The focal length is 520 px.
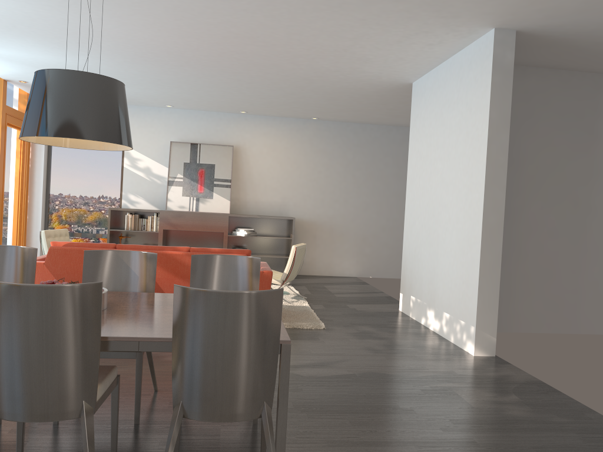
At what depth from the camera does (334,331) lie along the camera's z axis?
573cm

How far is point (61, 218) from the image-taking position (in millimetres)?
10002

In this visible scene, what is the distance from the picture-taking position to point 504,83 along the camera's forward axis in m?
5.00

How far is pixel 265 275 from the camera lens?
565 cm

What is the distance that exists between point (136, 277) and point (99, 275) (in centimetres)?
24

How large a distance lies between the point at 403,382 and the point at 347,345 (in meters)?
1.09

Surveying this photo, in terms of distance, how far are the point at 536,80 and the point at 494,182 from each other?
195 cm

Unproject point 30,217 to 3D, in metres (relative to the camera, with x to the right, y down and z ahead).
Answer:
(-5.05, -0.07, 9.73)

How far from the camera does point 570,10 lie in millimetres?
4474

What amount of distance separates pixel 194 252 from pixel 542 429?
11.8 feet

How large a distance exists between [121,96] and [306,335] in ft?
11.3

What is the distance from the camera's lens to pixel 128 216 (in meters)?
9.49

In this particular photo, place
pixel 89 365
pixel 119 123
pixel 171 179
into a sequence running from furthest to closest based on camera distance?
pixel 171 179, pixel 119 123, pixel 89 365

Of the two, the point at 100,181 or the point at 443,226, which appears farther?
the point at 100,181

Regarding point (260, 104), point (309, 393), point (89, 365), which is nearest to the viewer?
point (89, 365)

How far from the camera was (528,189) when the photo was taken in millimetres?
6181

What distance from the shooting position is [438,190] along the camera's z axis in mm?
6108

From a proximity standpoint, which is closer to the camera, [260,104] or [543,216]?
[543,216]

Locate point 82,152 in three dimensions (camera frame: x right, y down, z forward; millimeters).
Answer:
(-4207, -1330, 10016)

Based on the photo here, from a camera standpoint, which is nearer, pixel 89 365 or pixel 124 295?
pixel 89 365

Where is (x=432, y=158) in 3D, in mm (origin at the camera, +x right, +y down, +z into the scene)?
(1590, -763, 6337)

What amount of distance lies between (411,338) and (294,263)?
205cm

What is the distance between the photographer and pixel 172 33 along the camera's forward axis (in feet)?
18.6
